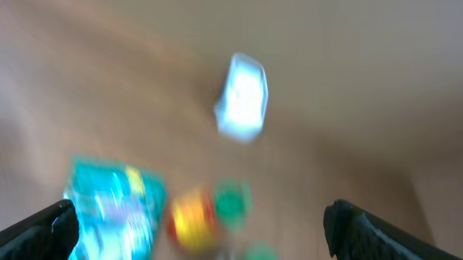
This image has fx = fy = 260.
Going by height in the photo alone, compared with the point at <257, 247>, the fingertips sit higher.
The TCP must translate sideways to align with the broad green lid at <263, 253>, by 10.4 cm right.
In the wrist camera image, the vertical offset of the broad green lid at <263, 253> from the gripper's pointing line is 35.0 cm down.
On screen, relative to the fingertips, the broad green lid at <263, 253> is lower.
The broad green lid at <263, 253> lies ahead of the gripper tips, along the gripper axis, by 24.7 cm.
